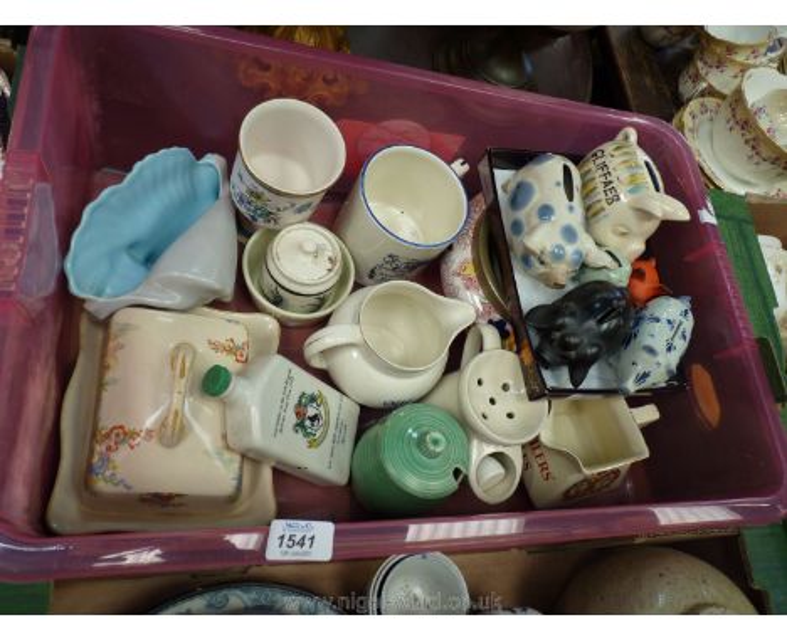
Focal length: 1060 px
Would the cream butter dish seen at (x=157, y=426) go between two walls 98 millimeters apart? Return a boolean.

False

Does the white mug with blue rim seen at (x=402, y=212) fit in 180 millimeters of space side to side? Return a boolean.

True

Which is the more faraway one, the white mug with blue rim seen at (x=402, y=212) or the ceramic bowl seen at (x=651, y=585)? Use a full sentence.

Given the white mug with blue rim seen at (x=402, y=212) and the ceramic bowl seen at (x=651, y=585), the farther one from the lens is the white mug with blue rim.

